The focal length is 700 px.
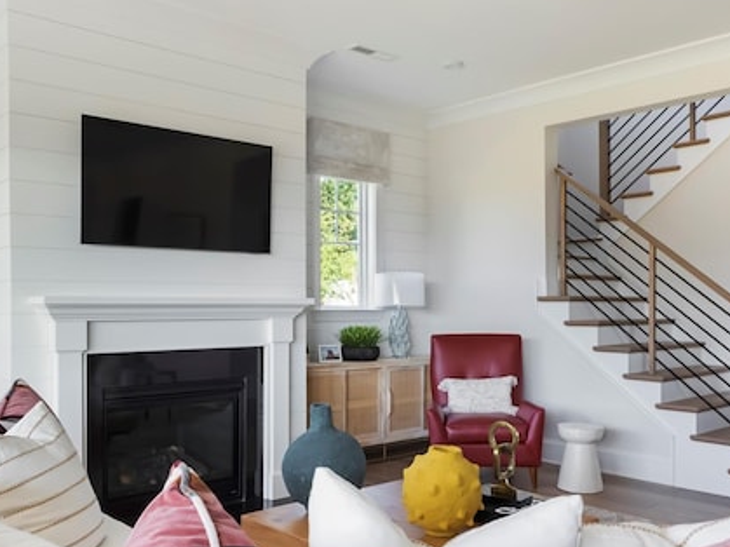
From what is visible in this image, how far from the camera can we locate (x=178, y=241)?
13.3 feet

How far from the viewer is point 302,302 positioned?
451 centimetres

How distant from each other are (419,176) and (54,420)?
458 centimetres

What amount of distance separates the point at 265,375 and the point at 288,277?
0.65 metres

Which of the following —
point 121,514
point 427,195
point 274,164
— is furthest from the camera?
point 427,195

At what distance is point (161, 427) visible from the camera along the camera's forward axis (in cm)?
401

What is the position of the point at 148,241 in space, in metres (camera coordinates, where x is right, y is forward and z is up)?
(-1.19, 3.93, 0.18)

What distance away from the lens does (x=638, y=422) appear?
15.8ft

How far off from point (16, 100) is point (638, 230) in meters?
4.06

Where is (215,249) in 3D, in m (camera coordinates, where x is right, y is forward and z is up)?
(-0.89, 4.20, 0.14)

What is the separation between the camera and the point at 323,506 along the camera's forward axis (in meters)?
1.07

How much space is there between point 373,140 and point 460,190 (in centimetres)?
87

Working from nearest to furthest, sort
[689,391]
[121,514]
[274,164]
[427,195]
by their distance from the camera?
[121,514] < [274,164] < [689,391] < [427,195]

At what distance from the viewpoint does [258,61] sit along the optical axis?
4419mm

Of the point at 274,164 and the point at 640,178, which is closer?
the point at 274,164

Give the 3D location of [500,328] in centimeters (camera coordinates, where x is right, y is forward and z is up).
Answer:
(111, 564, -45)

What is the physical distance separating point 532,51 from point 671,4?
975 millimetres

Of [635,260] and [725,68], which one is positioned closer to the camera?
[725,68]

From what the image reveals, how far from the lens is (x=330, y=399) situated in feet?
16.1

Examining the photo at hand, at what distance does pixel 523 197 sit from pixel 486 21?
5.55 feet

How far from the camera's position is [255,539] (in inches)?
98.5

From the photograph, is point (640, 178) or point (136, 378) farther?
point (640, 178)

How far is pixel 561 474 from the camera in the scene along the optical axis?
4558mm
